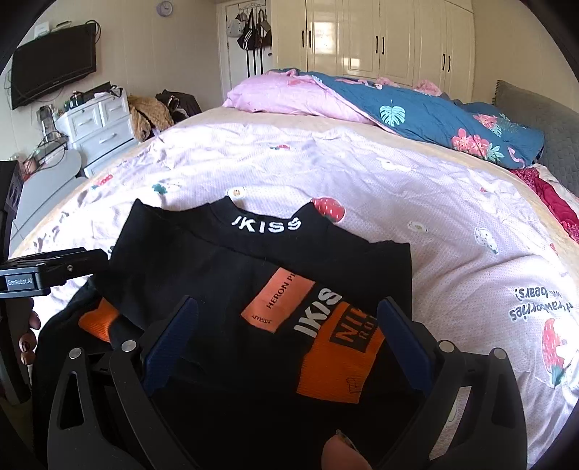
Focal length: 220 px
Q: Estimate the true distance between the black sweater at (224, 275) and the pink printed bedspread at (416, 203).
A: 13.3 inches
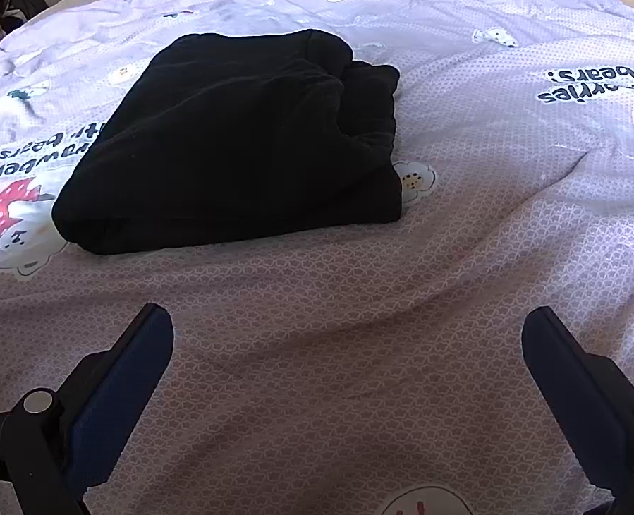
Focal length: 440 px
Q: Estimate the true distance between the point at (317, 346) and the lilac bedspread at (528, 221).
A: 4.4 inches
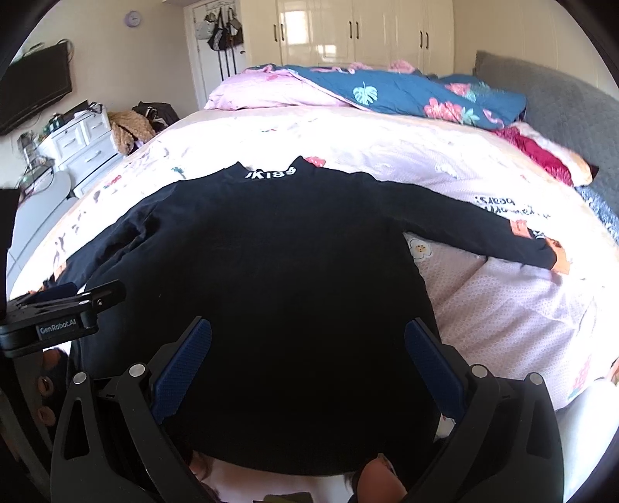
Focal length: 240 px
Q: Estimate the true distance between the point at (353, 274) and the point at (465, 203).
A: 10.3 inches
